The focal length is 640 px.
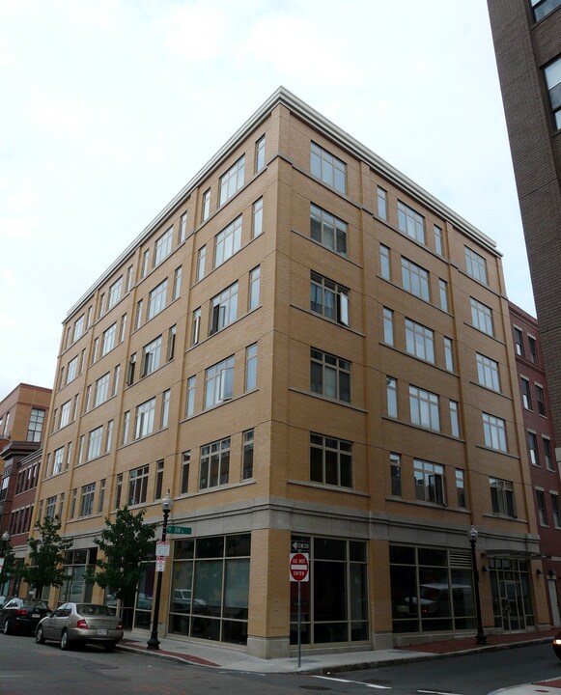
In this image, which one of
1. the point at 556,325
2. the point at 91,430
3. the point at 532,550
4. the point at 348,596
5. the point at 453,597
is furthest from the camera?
the point at 91,430

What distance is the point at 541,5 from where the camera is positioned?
696 inches

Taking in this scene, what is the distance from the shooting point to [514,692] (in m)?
13.3

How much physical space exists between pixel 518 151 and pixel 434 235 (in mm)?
16798

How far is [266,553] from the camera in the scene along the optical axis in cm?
2025

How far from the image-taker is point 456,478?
29.3m

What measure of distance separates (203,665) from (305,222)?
1638 cm

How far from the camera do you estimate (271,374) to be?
22.3 meters

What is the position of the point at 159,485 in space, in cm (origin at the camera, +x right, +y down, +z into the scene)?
(-548, 624, 2889)

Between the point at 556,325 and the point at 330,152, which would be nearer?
the point at 556,325

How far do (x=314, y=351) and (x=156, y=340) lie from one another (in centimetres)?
1152

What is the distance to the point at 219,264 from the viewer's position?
28.4 m

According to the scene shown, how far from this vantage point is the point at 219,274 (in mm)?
27938

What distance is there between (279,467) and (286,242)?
8.65 m

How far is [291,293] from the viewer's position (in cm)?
2408

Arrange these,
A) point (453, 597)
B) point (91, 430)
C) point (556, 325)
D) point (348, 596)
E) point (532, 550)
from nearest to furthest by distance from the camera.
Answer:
point (556, 325), point (348, 596), point (453, 597), point (532, 550), point (91, 430)

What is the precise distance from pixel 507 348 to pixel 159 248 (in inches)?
805

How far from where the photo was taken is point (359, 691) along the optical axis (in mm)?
13766

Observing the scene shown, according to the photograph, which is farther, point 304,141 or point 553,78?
point 304,141

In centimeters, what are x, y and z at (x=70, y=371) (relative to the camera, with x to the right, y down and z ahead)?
(-1565, 176, 4734)

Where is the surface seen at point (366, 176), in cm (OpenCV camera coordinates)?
(401, -799, 2970)

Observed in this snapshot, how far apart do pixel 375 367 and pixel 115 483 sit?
52.7 feet
